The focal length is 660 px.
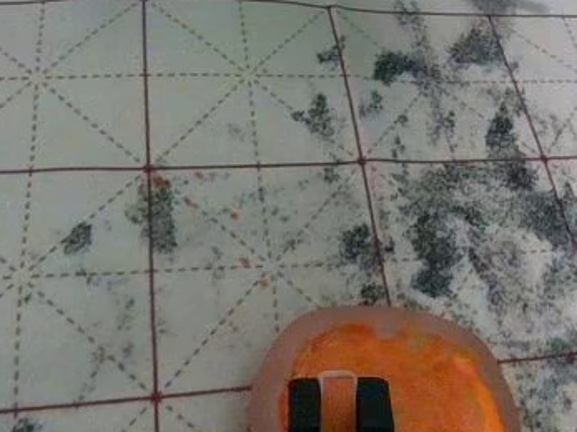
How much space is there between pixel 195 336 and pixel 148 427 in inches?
1.49

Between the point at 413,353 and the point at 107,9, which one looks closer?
the point at 413,353

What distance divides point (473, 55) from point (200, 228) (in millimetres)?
186

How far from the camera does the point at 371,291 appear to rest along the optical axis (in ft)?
0.929

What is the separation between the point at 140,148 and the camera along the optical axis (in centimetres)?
29.6

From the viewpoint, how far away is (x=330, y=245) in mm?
290

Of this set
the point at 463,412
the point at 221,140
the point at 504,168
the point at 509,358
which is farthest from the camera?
the point at 504,168

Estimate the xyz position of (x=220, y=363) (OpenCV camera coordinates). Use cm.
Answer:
(-2.6, 5.7, 25.9)

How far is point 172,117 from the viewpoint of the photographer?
1.006 feet

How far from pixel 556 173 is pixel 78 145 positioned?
0.233 m

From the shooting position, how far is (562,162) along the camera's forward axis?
13.12 inches

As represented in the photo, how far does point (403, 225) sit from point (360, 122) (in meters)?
0.058

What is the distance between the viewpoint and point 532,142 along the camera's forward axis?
33.6 centimetres

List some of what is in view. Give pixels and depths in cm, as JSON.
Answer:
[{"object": "small block", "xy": [340, 412], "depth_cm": 15.4}]

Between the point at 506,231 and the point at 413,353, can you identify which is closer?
the point at 413,353

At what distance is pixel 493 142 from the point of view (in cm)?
33.2

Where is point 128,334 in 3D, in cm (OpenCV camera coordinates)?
(-6.2, 4.6, 25.8)

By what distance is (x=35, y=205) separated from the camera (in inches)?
10.86
